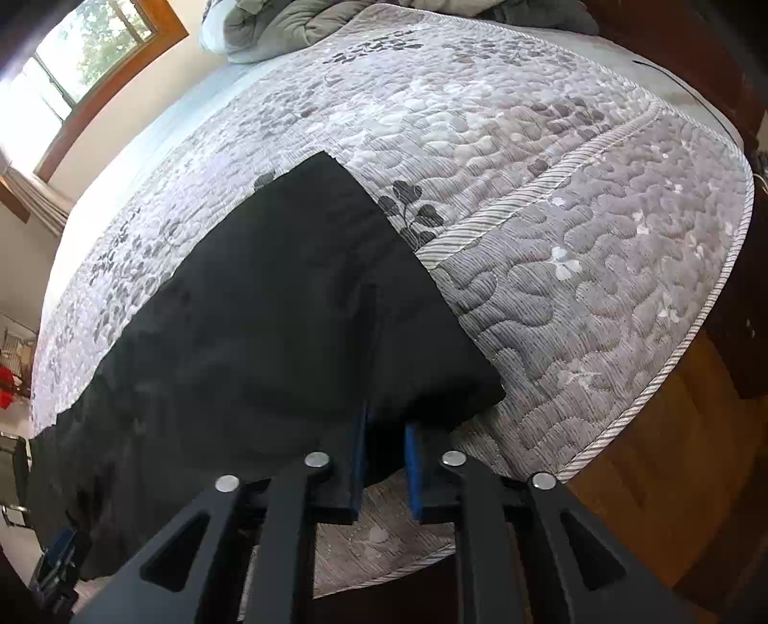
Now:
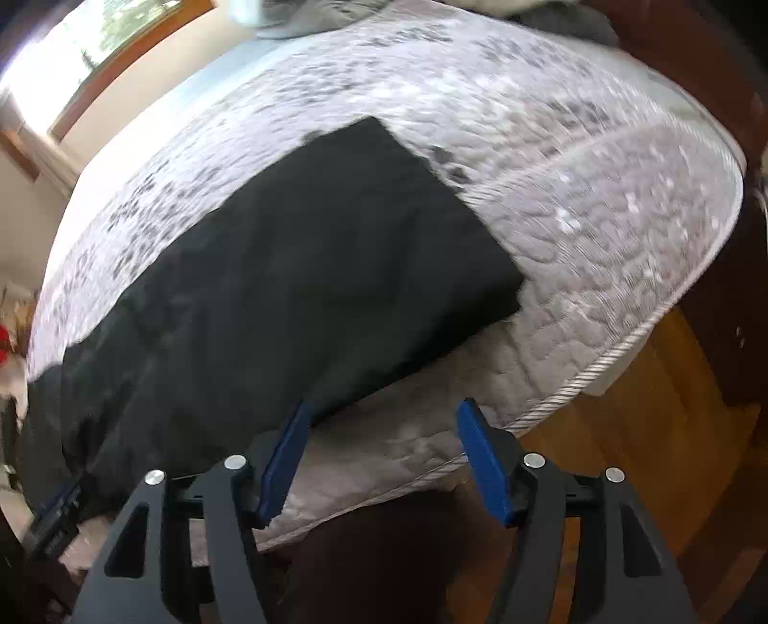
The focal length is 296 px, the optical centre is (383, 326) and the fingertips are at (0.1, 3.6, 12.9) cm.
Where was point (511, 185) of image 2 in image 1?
[494, 220]
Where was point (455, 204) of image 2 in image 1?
[414, 266]
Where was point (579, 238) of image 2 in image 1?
[580, 285]
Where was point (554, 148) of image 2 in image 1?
[544, 163]
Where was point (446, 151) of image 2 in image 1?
[413, 185]
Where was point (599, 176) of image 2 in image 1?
[599, 193]
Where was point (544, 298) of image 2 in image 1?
[536, 373]
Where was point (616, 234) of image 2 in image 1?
[625, 271]
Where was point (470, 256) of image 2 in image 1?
[431, 338]
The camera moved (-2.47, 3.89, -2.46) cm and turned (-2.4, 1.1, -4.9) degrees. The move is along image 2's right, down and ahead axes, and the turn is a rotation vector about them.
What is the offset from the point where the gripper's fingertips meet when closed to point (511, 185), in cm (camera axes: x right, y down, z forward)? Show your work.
In image 1: (494, 220)
Lens distortion: too large to triangulate
Estimated depth ≈ 18.1 cm
Right of the camera ≈ 9.2 cm
Down from the camera ≈ -10.2 cm
From the fingertips = (right, down, depth) − fingertips = (9.2, -10.2, 18.1) − (0.1, 3.6, 12.9) = (9.1, -13.8, 5.2) cm
Between the fingers? no
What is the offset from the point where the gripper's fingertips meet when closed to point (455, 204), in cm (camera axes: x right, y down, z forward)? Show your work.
In image 1: (414, 266)
Lens distortion: too large to triangulate
Estimated depth ≈ 15.0 cm
Right of the camera ≈ 4.0 cm
Down from the camera ≈ -6.8 cm
From the fingertips = (right, down, depth) − fingertips = (4.0, -6.8, 15.0) − (0.1, 3.6, 12.9) = (3.9, -10.4, 2.1) cm
Between the fingers? no
